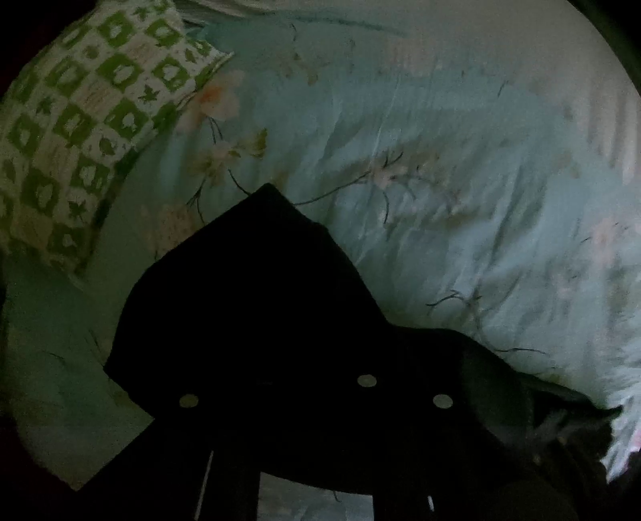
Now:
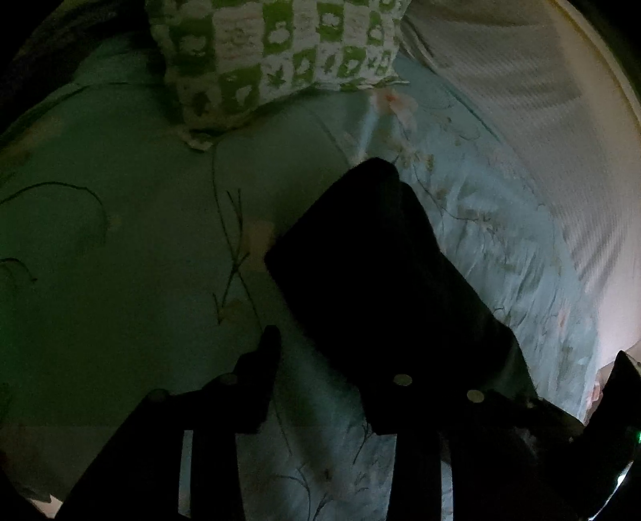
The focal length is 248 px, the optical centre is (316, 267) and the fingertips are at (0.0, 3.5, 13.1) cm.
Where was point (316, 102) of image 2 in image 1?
[131, 175]
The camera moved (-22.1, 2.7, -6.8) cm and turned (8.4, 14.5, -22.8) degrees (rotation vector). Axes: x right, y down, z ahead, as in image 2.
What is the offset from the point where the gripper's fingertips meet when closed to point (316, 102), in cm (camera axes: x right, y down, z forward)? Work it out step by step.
In image 1: (131, 175)
Lens distortion: too large to triangulate
Estimated depth ≈ 24.5 cm
Right of the camera ≈ -0.1 cm
Down from the camera ≈ -19.4 cm
Offset = (right, down, depth) - fingertips = (-0.1, -19.4, 24.5) - (0.0, 3.5, 13.1) = (-0.1, -22.9, 11.4) cm
If I closed now, would that point be between the fingertips? no
